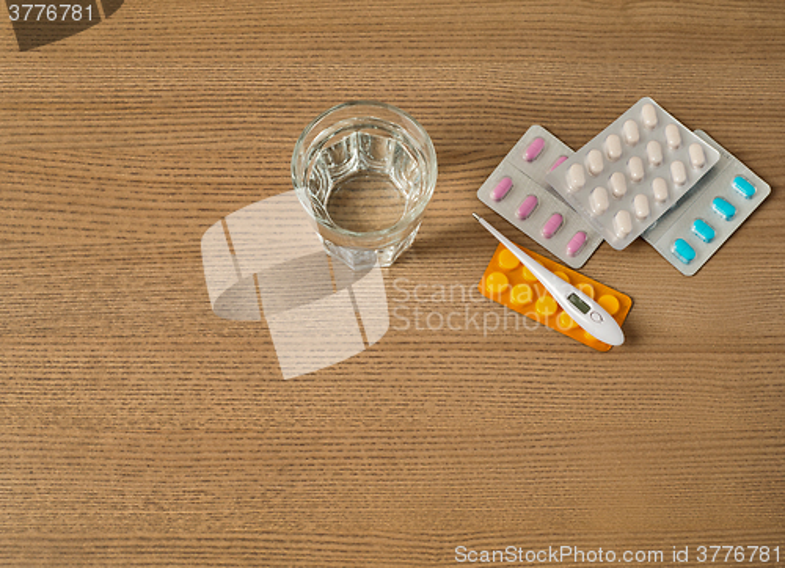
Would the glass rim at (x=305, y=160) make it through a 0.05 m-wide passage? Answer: No.
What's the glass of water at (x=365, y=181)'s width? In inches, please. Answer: Probably around 3.5 in.
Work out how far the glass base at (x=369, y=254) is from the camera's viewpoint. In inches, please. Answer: About 19.2 in from the camera.
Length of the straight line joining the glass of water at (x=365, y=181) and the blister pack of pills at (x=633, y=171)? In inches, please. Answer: Roughly 6.7 in.
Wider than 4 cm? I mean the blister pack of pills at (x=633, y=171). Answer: Yes.
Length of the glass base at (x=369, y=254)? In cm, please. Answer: Roughly 5.2 cm.
